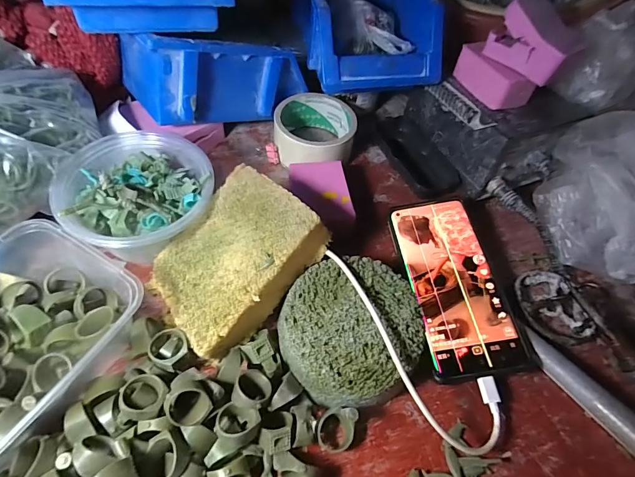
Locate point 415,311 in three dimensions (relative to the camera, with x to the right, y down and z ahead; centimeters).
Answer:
(7.1, 5.3, 26.5)

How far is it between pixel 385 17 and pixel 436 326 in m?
0.311

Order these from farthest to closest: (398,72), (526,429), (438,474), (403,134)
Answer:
(403,134)
(398,72)
(526,429)
(438,474)

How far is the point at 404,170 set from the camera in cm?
37.7

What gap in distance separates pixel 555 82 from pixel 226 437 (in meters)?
0.430

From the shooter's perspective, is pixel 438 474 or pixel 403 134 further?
pixel 403 134

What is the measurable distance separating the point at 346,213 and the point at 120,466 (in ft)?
0.774

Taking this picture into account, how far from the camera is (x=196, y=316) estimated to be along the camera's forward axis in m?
0.257

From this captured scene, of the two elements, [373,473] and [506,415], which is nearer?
[373,473]

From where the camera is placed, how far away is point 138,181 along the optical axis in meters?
0.293

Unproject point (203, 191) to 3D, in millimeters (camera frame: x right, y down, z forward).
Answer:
(-90, -37, 286)

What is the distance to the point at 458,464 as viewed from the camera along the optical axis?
0.247 metres

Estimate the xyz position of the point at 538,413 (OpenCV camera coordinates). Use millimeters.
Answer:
(168, 133, 278)

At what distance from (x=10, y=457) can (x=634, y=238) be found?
0.489 metres

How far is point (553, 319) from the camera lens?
324 millimetres

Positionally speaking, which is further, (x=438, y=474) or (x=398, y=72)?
(x=398, y=72)

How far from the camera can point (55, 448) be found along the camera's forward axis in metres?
0.215

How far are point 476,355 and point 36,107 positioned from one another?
15.60 inches

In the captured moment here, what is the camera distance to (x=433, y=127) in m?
0.397

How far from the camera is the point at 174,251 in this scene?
0.282 m

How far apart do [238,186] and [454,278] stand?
0.197 m

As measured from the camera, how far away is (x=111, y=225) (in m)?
0.272

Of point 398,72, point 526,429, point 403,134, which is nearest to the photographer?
point 526,429
